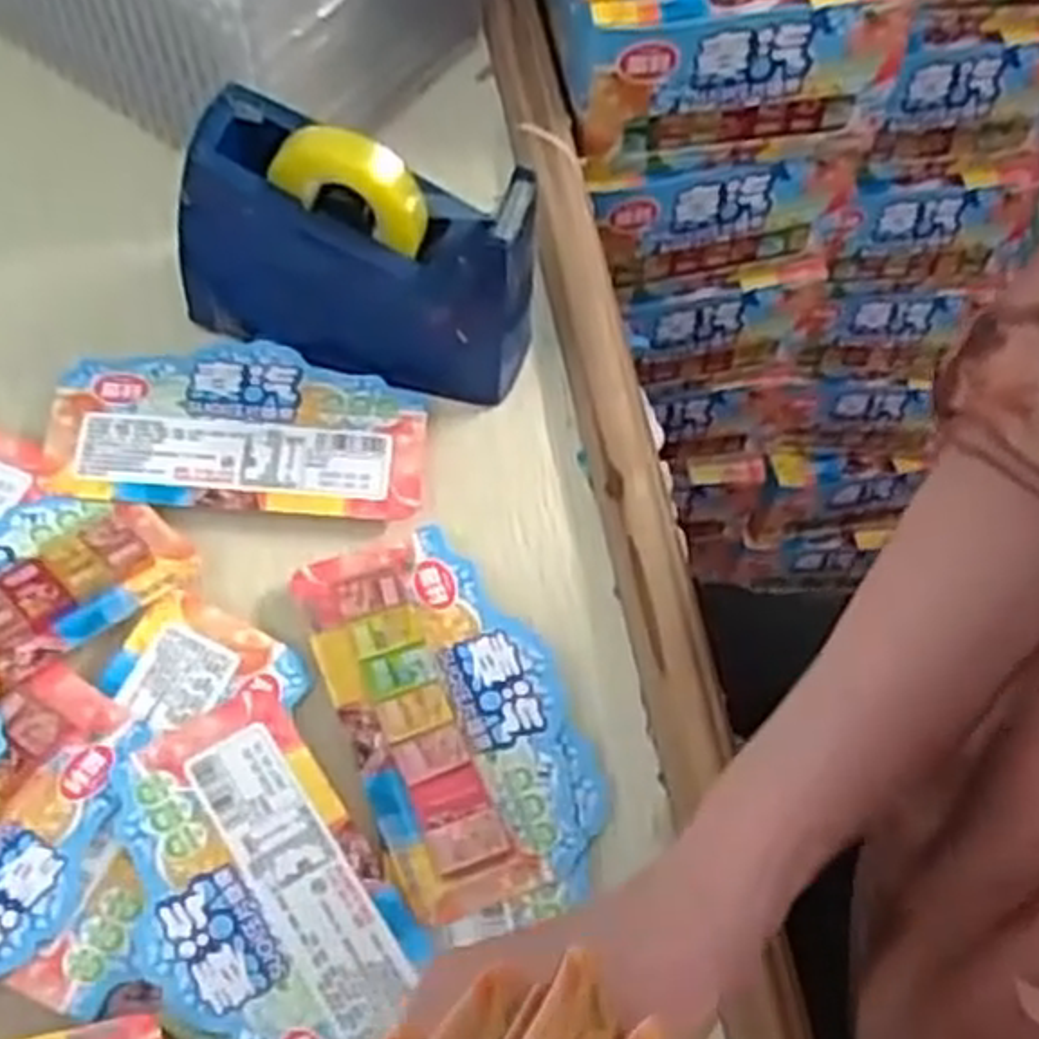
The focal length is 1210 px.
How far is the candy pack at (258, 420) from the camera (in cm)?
48.4
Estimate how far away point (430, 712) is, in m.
0.430
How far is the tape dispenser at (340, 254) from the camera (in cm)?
47.0
